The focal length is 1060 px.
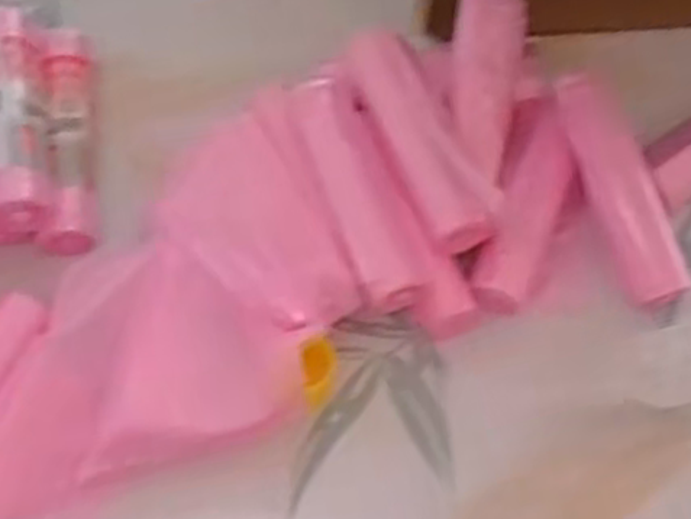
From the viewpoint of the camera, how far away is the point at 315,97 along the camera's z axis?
515 mm

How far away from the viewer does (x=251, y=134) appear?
0.524 m

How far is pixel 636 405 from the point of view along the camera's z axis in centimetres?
47.0

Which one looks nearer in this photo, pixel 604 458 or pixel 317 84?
pixel 604 458

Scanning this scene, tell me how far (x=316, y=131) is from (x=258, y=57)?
0.282 ft

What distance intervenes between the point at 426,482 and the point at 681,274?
6.20 inches

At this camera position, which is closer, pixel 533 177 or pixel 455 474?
pixel 455 474

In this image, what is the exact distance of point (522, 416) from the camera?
1.574ft

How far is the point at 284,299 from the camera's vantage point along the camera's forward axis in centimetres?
49.1

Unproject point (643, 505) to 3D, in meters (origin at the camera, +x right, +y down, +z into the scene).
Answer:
(0.131, 0.108, 0.460)

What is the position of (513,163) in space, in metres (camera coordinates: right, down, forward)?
(0.085, -0.048, 0.534)

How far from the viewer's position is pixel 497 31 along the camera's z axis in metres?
0.527

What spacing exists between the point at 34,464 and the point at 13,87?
0.182 metres

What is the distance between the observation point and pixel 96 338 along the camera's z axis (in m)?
0.483

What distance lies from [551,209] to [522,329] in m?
0.065

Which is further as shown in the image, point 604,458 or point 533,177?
point 533,177

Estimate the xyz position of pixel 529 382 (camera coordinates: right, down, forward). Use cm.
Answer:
(8.5, 5.6, 48.5)

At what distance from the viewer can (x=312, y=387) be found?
18.68 inches

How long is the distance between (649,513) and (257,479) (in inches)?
6.87

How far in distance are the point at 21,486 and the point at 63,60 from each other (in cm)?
21.9

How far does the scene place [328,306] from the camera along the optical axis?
0.493 m
